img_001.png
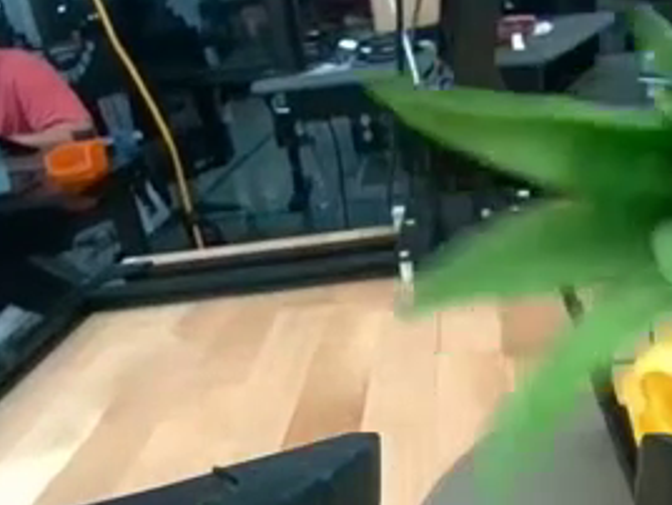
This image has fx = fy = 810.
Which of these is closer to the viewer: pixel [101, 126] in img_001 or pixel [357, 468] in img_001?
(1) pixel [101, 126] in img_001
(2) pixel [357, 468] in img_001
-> (2)
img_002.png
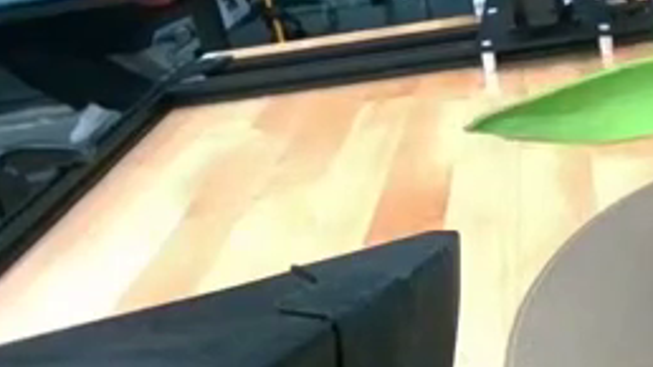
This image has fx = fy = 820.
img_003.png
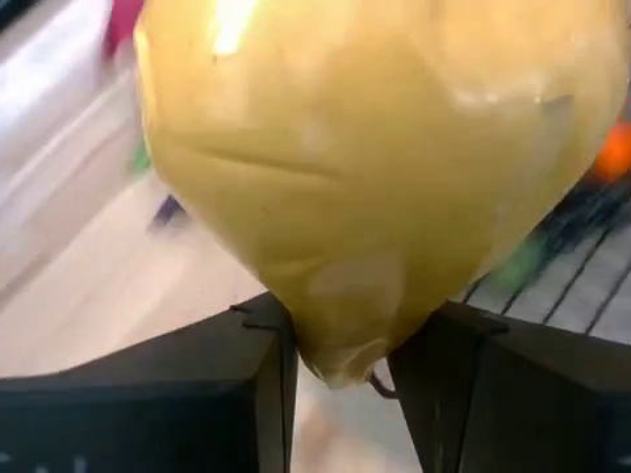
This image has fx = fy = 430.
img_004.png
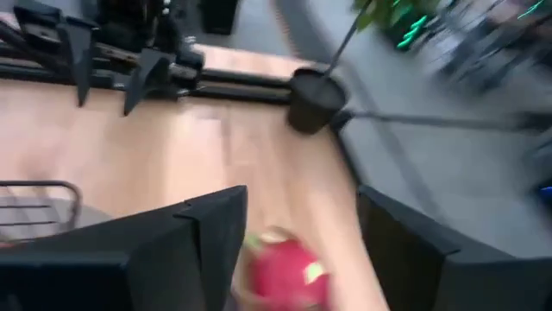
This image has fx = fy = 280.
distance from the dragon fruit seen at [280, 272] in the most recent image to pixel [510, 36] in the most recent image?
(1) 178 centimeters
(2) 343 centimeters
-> (2)
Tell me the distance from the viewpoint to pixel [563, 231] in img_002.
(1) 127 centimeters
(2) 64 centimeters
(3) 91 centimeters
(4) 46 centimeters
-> (4)
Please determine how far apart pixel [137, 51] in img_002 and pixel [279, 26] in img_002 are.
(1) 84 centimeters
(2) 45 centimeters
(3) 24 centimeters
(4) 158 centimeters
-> (2)
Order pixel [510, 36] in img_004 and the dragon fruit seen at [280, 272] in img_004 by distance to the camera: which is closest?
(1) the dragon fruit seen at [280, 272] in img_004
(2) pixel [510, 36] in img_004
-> (1)
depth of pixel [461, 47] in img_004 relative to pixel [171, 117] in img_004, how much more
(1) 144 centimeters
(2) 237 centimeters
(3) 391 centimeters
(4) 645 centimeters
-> (2)
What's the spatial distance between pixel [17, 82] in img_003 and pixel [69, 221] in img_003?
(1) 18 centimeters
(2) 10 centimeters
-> (1)
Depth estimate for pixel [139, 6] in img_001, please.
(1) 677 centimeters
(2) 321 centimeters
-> (2)
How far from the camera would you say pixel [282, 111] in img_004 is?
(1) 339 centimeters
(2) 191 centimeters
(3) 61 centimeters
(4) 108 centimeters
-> (3)
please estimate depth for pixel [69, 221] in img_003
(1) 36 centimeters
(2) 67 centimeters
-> (1)
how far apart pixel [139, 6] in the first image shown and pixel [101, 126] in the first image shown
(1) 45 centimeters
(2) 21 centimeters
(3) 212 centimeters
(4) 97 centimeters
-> (4)
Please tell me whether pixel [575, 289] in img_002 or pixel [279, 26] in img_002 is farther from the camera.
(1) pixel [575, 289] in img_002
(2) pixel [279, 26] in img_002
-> (2)
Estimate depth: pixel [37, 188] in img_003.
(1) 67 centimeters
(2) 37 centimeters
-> (2)
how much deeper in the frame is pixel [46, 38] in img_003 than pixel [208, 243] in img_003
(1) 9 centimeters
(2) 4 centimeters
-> (1)
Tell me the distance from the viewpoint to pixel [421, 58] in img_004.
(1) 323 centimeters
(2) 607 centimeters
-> (1)
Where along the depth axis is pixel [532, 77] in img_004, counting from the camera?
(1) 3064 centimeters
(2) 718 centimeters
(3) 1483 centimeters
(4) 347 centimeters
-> (4)
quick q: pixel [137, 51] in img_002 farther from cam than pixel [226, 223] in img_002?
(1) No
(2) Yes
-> (2)
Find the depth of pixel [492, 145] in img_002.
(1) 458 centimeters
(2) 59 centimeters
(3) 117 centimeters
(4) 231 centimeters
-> (2)
